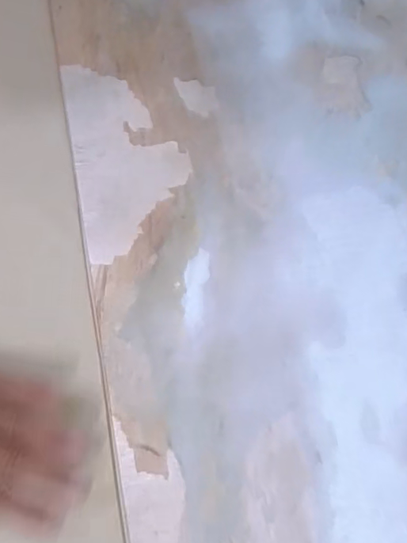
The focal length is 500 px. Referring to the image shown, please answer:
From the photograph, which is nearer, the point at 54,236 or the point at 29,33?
the point at 54,236

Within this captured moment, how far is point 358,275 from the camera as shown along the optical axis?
506 millimetres

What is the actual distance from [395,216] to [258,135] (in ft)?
0.511

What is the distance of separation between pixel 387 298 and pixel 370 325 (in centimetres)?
3.3

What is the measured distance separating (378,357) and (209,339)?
0.495 feet

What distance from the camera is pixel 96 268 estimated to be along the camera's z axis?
453 mm

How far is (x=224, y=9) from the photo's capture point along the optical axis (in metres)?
0.547

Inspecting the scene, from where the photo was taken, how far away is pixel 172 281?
46.5 cm

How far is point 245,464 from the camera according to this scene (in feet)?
1.474

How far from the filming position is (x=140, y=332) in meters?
0.454

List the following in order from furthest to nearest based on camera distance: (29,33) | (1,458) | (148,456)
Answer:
(29,33)
(148,456)
(1,458)

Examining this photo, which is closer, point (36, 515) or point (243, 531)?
point (36, 515)

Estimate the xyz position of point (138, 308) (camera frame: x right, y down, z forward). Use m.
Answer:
(-0.061, 0.028, 0.455)

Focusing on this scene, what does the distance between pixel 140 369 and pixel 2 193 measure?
0.200 meters

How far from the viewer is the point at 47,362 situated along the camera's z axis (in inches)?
16.85

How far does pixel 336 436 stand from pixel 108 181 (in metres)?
0.294

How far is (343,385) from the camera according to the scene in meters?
0.477

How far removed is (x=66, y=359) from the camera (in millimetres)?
431

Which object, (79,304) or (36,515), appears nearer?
(36,515)

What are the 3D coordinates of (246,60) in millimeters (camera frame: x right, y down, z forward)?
(47, -239, 536)

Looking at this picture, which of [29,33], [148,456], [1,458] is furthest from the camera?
[29,33]

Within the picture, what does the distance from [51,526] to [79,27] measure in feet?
1.547

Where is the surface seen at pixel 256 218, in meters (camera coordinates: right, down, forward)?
(0.049, -0.057, 0.498)
